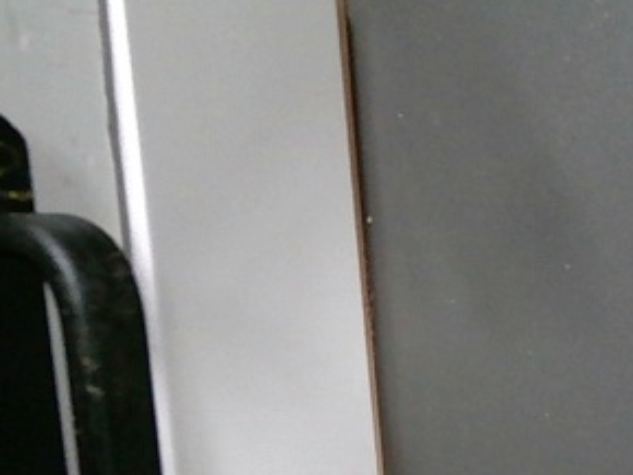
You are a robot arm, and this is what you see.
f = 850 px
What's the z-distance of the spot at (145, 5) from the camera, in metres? 0.197 m
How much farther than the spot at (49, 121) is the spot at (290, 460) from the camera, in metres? 0.053 m
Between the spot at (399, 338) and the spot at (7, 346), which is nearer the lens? The spot at (7, 346)
